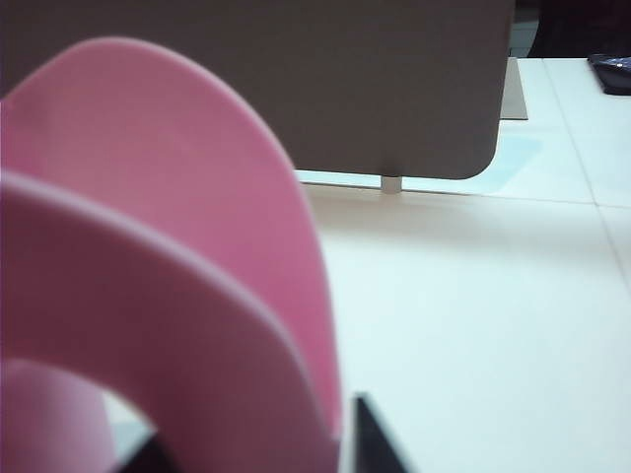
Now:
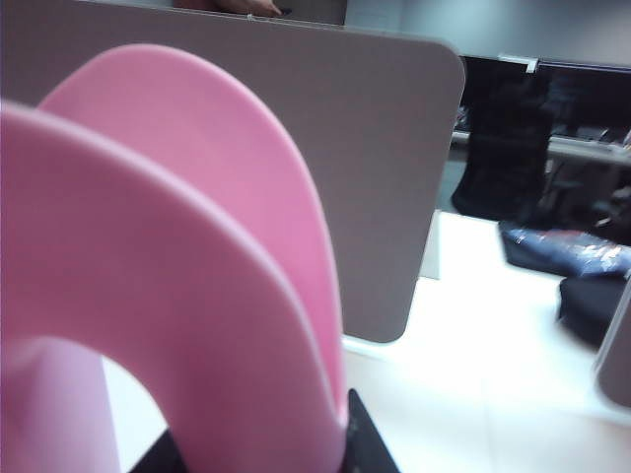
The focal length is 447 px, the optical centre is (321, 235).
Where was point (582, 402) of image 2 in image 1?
out of view
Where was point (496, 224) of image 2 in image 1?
[585, 59]
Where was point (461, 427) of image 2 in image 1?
[577, 249]
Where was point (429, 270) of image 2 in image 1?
[513, 112]
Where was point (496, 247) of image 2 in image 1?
[589, 81]
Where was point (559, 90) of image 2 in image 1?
out of view
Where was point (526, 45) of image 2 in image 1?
out of view
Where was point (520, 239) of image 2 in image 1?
[618, 66]
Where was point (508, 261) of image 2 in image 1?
[605, 92]
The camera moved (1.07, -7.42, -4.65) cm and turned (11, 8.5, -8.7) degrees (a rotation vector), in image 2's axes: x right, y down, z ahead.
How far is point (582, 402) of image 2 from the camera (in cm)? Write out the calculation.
Match in image 1: out of view, so can't triangulate
Depth ≈ 51.1 cm
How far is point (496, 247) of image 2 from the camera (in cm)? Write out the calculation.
Match in image 1: (589, 81)
Lens distortion: small
With the camera's turn undone = (589, 81) rotated by (-11, -8.5, 8.7) degrees = (510, 212)
Disparity in y = 212 − 247 = -35 px
Pixels from centre = 212 − 235 = -23 px
Depth = (focal length × move down − pixels from centre × move ahead) / disparity = (447 × (-7.42) − (-23) × (-4.65)) / (-35) = (-3316.74 − 106.95) / (-35) = -3423.69 / (-35) = 97.8 cm
